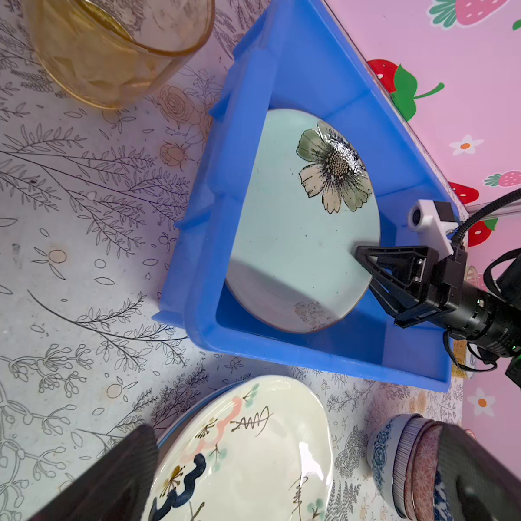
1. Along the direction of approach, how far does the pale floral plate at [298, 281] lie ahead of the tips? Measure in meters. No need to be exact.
0.19 m.
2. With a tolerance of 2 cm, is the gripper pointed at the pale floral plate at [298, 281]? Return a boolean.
False
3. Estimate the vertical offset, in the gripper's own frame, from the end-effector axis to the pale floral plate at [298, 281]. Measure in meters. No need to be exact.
0.05 m down.
